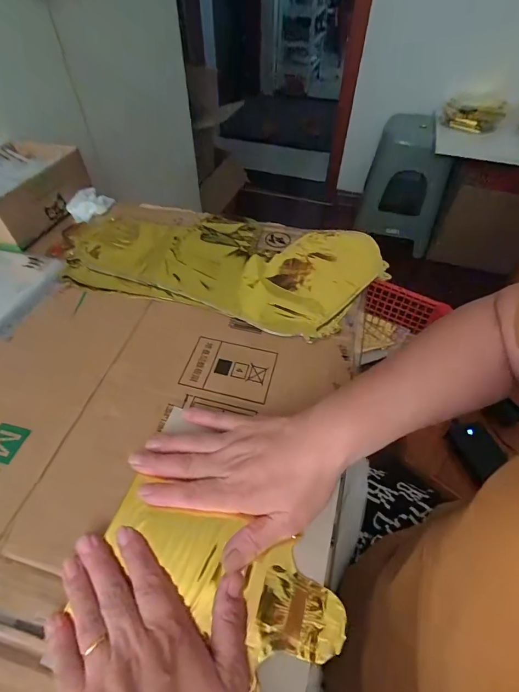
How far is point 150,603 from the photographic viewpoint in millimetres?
228

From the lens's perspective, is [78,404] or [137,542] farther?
[78,404]

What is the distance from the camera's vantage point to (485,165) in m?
1.247

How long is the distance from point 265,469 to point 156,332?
0.211 metres

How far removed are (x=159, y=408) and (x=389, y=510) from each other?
0.983ft

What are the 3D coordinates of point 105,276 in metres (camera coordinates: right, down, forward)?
(-0.201, -0.090, 0.455)

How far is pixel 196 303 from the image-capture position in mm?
425

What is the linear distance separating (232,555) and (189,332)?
23.1 cm

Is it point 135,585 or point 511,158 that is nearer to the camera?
point 135,585

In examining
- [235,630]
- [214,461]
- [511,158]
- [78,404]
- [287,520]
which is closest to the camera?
[235,630]

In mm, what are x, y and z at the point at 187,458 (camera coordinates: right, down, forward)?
(-60, 93, 290)

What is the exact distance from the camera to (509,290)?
27.6cm

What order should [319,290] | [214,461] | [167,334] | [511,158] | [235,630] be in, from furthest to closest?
[511,158] → [319,290] → [167,334] → [214,461] → [235,630]

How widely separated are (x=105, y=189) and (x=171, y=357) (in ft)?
1.331

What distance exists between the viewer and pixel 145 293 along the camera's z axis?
43.7 cm

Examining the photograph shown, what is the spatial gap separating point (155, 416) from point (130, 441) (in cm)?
3.1

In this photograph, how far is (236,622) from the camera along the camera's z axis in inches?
8.80

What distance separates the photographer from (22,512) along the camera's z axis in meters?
0.278

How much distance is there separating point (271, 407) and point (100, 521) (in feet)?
0.561

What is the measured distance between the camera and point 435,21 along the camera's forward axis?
38.9 centimetres

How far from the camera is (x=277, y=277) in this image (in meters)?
0.443

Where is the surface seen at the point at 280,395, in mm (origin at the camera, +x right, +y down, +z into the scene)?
(21, 48, 345)

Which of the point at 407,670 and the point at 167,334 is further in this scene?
the point at 167,334
